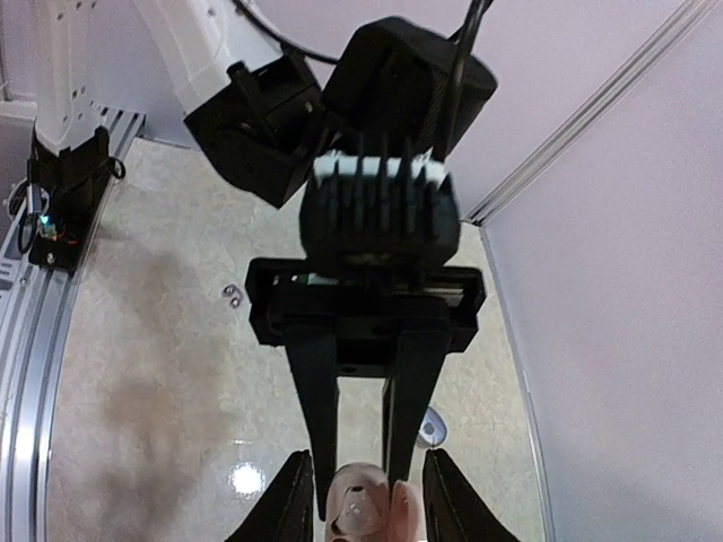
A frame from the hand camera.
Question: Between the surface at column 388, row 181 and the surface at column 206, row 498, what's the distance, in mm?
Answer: ~409 mm

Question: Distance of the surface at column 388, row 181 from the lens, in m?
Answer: ~0.080 m

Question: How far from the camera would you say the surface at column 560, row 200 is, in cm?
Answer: ~66.7 cm

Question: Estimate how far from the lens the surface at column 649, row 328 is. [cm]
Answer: ~47.0 cm

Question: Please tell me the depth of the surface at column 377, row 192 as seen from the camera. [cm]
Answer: ~8.0 cm

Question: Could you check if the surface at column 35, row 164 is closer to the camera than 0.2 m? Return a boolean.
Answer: false

